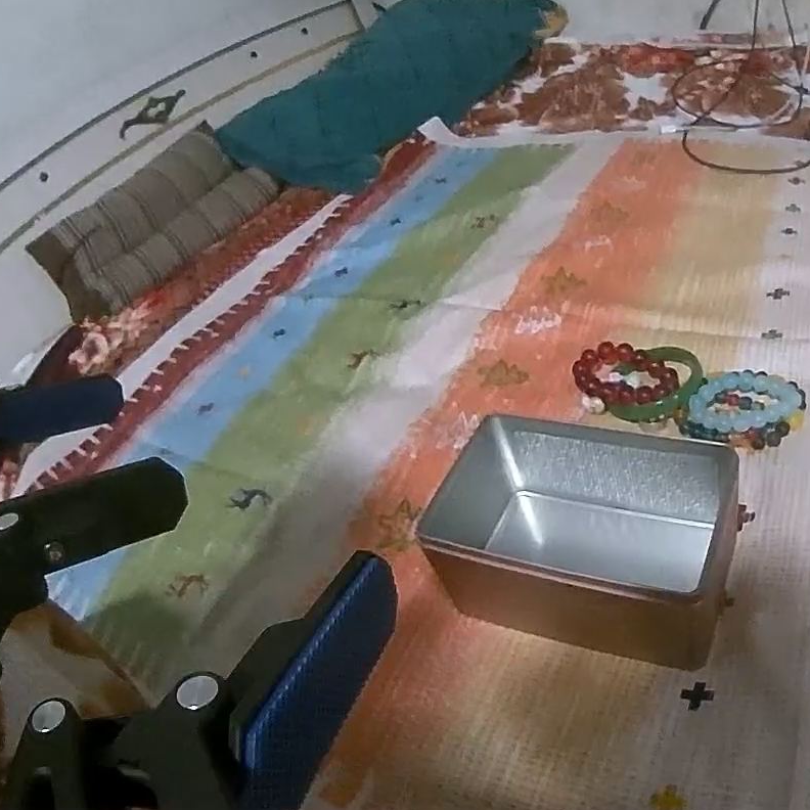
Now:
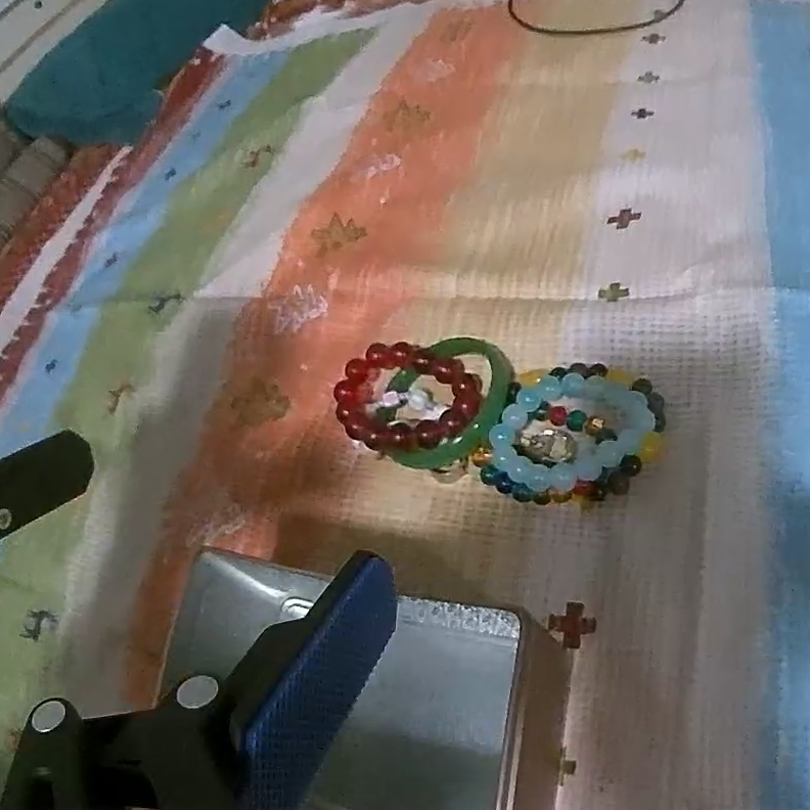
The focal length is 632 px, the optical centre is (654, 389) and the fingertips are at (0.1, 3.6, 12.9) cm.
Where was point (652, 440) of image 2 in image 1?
[797, 414]
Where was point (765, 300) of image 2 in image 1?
out of view
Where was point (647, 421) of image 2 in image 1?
[795, 402]
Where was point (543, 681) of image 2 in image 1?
[723, 544]
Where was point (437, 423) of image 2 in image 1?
[652, 390]
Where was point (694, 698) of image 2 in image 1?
out of view
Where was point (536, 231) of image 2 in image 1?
[716, 295]
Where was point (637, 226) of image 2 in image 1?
[788, 299]
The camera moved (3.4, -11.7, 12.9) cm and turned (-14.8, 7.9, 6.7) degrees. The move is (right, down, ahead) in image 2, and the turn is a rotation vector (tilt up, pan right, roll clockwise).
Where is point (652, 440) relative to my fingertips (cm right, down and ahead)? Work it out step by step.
In image 1: (797, 414)
Lens distortion: small
With the camera's turn undone = (797, 414) rotated by (14.8, -7.9, -6.7) degrees = (702, 238)
Parallax in y = 238 - 440 = -202 px
Pixels from centre = 238 - 389 = -151 px
Depth = (focal length * move down - pixels from centre * move ahead) / parallax = (632 * (-11.7) - (-151) * 12.9) / (-202) = (-7394.4 - (-1947.9)) / (-202) = -5446.5 / (-202) = 27.0 cm
Right of the camera = (x - centre x) * depth / focal length = (652 - 654) * 27.0 / 632 = -0.1 cm
Down from the camera = (y - centre y) * depth / focal length = (440 - 389) * 27.0 / 632 = 2.2 cm
Offset = (right, down, depth) - fingertips = (-0.1, 2.2, 27.0) - (0.1, 3.6, 12.9) = (-0.2, -1.4, 14.1) cm
Would the fingertips close on that exact spot? no
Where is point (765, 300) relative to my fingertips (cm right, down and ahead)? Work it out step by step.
In image 1: out of view, so can't triangulate
Estimated depth ≈ 31.4 cm
Right of the camera = (x - centre x) * depth / focal length = (765 - 654) * 31.4 / 632 = 5.5 cm
Down from the camera = (y - centre y) * depth / focal length = (300 - 389) * 31.4 / 632 = -4.4 cm
Offset = (right, down, depth) - fingertips = (5.5, -4.4, 31.4) - (0.1, 3.6, 12.9) = (5.4, -8.0, 18.5) cm
Would the fingertips close on that exact spot? no
